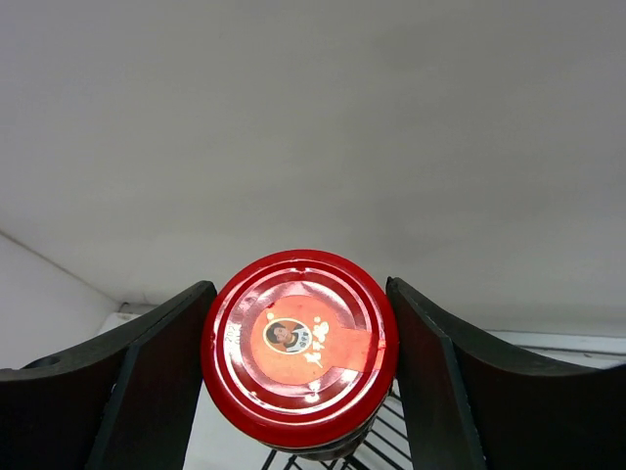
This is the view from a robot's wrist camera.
does the spot at pixel (48, 140) sit closer to the lens than the spot at pixel (138, 345) does
Yes or no?
Answer: No
Compute the depth of the spot at pixel (57, 22) in camera coordinates. Roughly is fine.
Answer: 29 cm
Please report the distance between the lens and the spot at pixel (51, 189). Roughly is fine.
Answer: 50 cm
